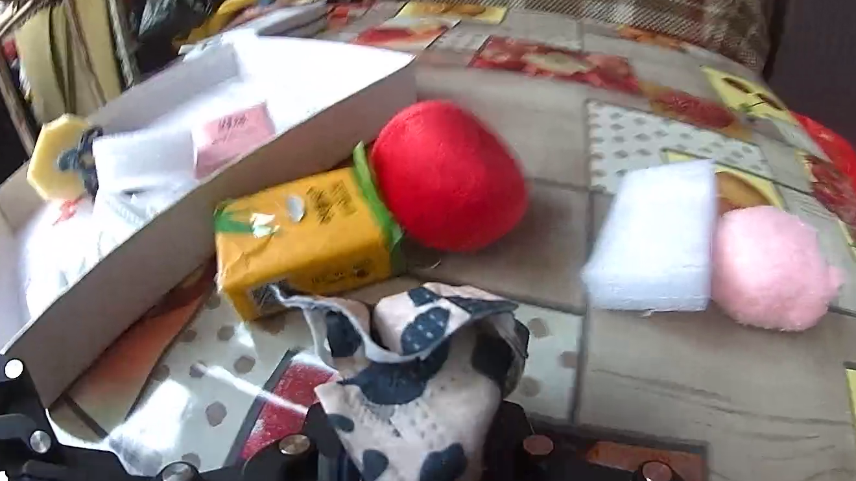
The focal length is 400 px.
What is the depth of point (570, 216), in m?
0.197
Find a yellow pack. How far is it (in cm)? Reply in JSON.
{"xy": [321, 234], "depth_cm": 15.0}
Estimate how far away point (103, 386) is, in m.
0.133
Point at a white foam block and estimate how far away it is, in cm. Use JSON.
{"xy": [674, 240], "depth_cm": 14.2}
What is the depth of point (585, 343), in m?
0.146
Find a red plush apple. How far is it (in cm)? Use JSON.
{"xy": [451, 182], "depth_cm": 14.0}
